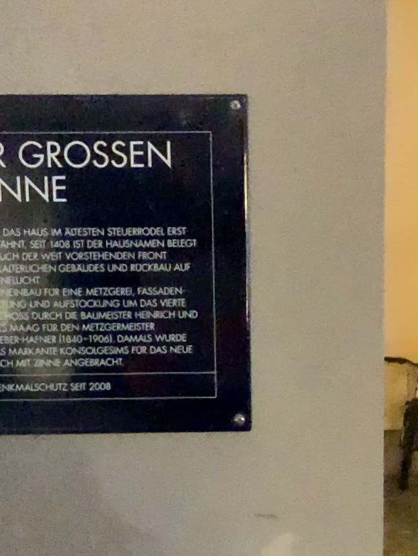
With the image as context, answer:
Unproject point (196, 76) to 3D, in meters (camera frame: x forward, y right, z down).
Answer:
(0.87, -0.01, -0.16)

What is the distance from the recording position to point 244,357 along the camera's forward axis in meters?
0.87

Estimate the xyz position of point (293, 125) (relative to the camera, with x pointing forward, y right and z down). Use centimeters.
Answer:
(87, 7, -13)

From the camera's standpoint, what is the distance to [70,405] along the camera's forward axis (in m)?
0.88

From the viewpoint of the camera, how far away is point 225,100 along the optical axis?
0.87m

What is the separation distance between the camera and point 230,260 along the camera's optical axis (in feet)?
2.86

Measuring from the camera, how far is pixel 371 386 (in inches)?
34.4

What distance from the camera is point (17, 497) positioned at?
2.90 feet

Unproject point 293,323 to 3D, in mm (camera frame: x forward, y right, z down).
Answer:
(873, 71, 38)

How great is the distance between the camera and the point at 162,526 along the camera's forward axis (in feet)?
2.89

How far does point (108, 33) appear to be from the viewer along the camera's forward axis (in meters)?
0.87

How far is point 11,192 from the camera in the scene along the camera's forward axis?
34.5 inches
